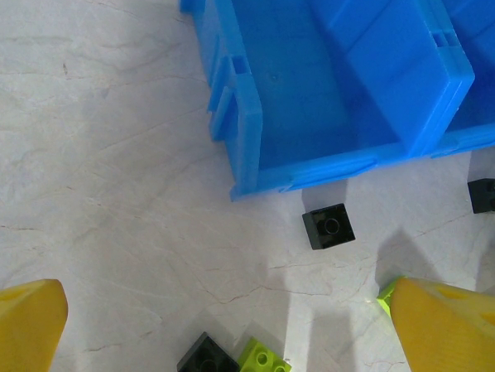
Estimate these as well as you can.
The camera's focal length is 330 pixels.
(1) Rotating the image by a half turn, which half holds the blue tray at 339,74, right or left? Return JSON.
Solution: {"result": "left"}
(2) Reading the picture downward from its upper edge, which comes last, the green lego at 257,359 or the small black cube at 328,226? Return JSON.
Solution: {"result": "the green lego"}
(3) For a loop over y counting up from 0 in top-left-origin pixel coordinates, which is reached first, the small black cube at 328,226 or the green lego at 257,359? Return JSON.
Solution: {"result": "the small black cube"}
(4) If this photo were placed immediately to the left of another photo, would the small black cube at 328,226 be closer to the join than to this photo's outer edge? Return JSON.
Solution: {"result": "yes"}
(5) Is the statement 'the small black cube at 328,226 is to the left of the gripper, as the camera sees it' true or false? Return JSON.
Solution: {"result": "false"}
